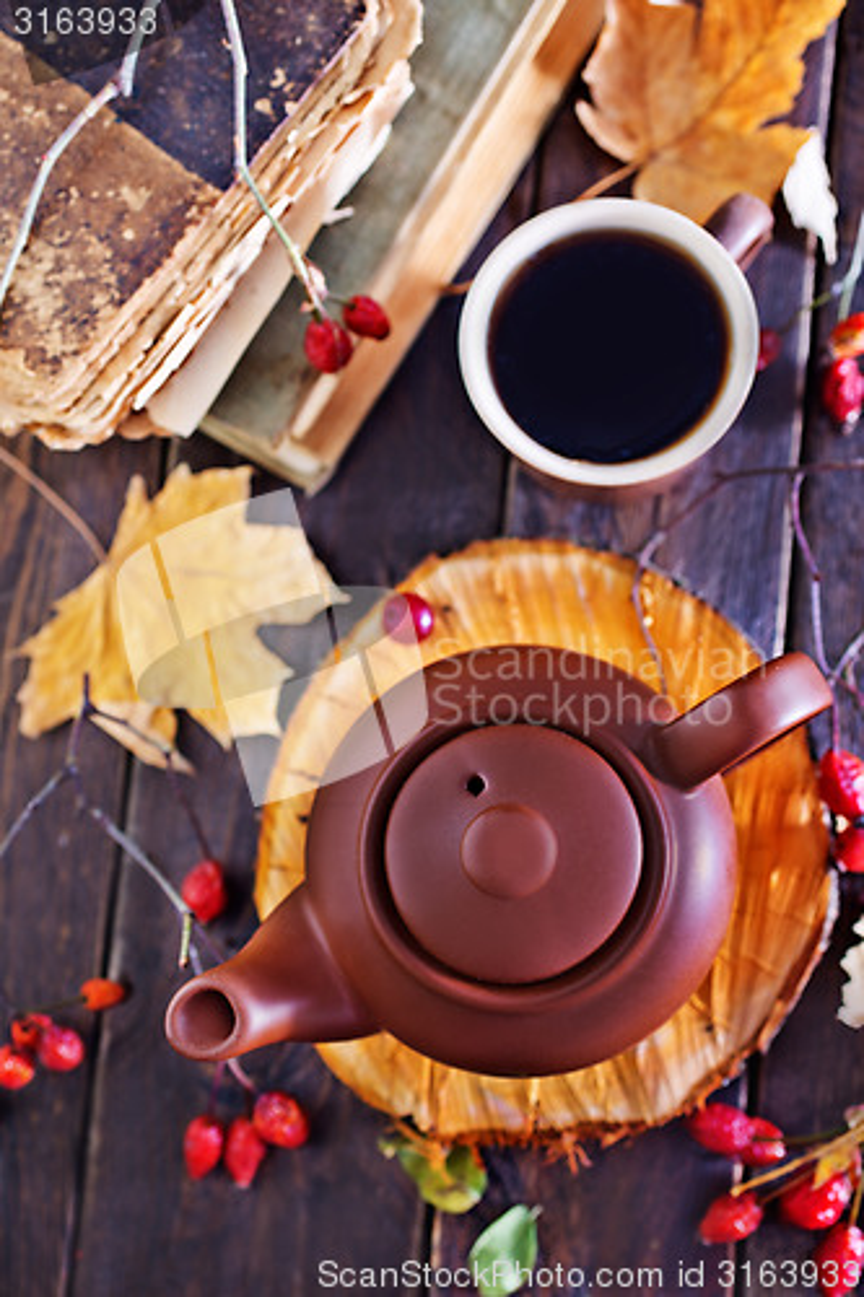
Distance of the teapot lid at <512, 852> from the lens, in centimeters? Answer in a sentence. In camera coordinates, the teapot lid at <512, 852> has a depth of 49.1 cm.
I want to know how far the round wood slab at <761, 821> is from the camera. Use centimeters. Answer in a sentence. In camera coordinates, the round wood slab at <761, 821> has a depth of 59.4 cm.
From where the camera sits, does the brown clay teapot at <509, 870> lie nearer than the yellow maple leaf at <177, 618>? (Y/N) Y
What's the camera's distance to the white ceramic cup at <668, 232>, in centimeters? Answer in a sentence. Measured from the camera, the white ceramic cup at <668, 232> is 57.4 cm away.
Out of the spot at pixel <595, 932> and the spot at pixel <808, 616>, which is closer in? Answer in a sentence. Comparing the spot at pixel <595, 932> with the spot at pixel <808, 616>, the nearer to the camera is the spot at pixel <595, 932>.
The spot at pixel <385, 229> — depth, in centimeters? Answer in a sentence. Looking through the camera, the spot at pixel <385, 229> is about 62.2 cm away.
How far is the spot at pixel <112, 753> from me, looking through this camera, in centimeters? Answer in a sentence. In camera coordinates, the spot at pixel <112, 753> has a depth of 65.4 cm.
